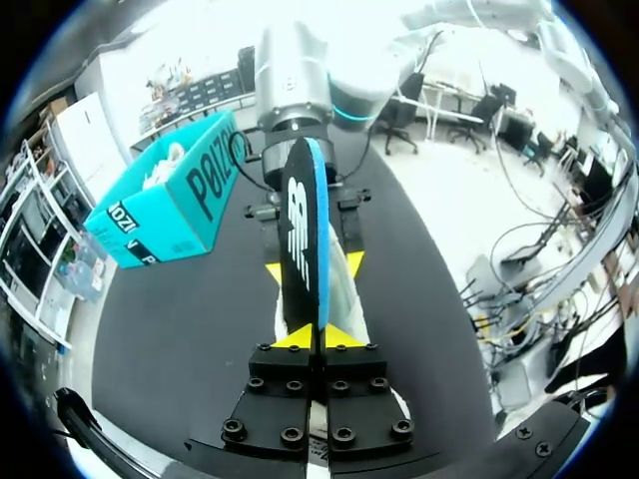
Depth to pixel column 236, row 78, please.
approximately 171.0 cm
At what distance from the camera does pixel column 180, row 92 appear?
approximately 163.7 cm
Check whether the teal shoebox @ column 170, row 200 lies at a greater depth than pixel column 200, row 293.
no
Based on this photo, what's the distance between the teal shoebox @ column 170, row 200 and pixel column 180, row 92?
approximately 276.9 cm
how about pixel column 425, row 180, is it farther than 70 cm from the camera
yes
